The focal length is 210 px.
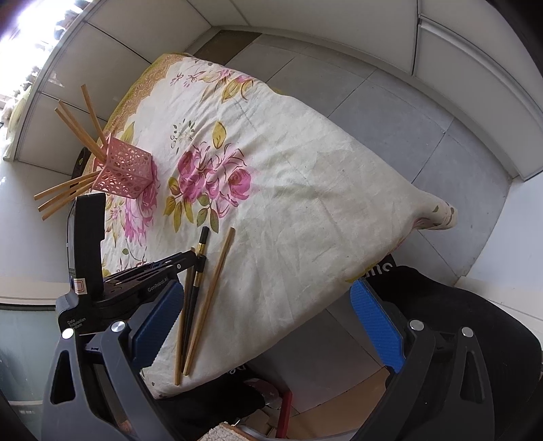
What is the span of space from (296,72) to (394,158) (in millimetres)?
461

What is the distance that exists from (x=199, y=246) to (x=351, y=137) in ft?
0.724

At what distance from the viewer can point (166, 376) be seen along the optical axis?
0.258 metres

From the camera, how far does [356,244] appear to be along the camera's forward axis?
7.11 inches

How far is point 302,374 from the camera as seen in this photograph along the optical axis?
47.6 cm

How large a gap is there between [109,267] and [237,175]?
37.7 centimetres

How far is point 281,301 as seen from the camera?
0.203 metres

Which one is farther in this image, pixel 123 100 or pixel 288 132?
pixel 123 100

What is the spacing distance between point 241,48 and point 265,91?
0.838m

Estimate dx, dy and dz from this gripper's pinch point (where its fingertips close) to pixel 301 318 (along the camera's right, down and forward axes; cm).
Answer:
(3.2, 5.8, 6.7)

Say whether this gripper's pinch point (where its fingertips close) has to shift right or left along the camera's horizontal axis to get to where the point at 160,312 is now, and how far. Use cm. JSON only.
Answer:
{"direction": "left", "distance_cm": 5.2}

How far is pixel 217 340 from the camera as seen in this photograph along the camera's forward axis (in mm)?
229

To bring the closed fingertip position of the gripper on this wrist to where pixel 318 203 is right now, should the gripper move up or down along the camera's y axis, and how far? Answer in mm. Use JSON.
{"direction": "up", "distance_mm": 57}

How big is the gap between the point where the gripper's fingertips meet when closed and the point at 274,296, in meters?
0.087

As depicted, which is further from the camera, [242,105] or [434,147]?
[434,147]

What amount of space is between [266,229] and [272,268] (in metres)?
0.041

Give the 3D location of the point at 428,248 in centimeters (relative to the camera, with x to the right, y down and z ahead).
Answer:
(38.9, 5.9, 39.9)

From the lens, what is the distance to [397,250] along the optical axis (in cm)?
43.3

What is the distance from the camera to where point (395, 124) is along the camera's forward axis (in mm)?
454

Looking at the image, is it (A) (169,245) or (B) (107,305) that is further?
(A) (169,245)

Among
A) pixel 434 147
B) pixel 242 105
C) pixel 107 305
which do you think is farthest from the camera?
pixel 434 147

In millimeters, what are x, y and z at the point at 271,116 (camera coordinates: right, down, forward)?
(4, -135, 237)

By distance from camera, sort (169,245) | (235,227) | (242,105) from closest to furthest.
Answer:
(235,227) → (242,105) → (169,245)

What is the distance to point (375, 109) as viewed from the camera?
1.579 feet

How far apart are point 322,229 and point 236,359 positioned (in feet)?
0.604

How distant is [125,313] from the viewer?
121 millimetres

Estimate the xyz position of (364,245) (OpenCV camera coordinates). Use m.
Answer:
(0.089, 0.020, 0.177)
